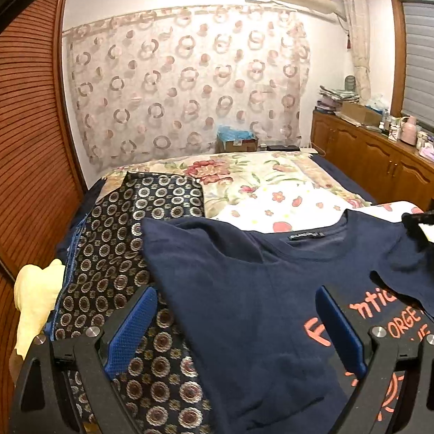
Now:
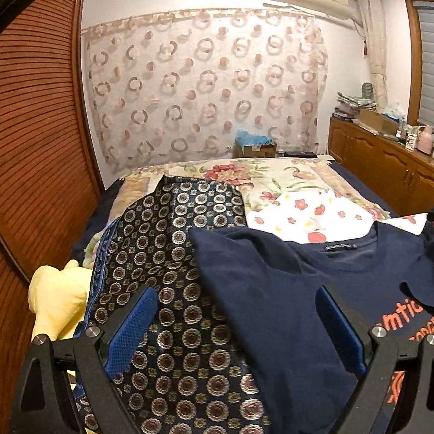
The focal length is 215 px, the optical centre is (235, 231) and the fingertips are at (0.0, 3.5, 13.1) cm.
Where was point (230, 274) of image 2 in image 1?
[177, 261]
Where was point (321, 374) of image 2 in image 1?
[282, 364]
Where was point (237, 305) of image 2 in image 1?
[181, 290]
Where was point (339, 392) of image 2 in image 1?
[303, 383]
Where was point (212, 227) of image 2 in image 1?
[169, 219]
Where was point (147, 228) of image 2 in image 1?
[111, 222]
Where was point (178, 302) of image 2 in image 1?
[129, 288]
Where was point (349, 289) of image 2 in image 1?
[314, 278]
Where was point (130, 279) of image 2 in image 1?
[95, 269]
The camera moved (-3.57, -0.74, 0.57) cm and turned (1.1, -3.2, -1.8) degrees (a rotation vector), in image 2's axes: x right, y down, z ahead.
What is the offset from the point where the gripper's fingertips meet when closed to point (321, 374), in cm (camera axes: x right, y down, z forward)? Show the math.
Same point in image 1: (282, 364)
Lens distortion: too large to triangulate
Depth ~ 15.3 cm
Right of the camera ~ 7.9 cm
Down from the camera ~ 13.1 cm
From the fingertips = (right, down, depth) - fingertips = (7.9, 13.1, 15.3) - (0.0, 3.5, 13.1) = (7.9, 9.6, 2.2) cm
Between the fingers? no
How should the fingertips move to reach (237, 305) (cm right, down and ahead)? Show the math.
Same point in image 1: (181, 290)
Lens distortion: small
Without the rotation = (181, 290) rotated by (-1.1, 3.2, 1.8) degrees = (191, 292)
Parallax in x = 191 - 237 = -46 px
Pixels from centre = 191 - 235 = -44 px
Depth = (focal length * move right - pixels from centre * move ahead) / parallax = (215 * (-3.57) - (-44) * 0.57) / (-46) = (-767.55 - (-25.08)) / (-46) = -742.47 / (-46) = 16.1 cm
Right of the camera ~ 0.2 cm
Down from the camera ~ 5.8 cm
From the fingertips = (right, down, depth) - fingertips = (0.2, 5.8, 16.1) - (0.0, 3.5, 13.1) = (0.2, 2.3, 3.0) cm
Between the fingers? no
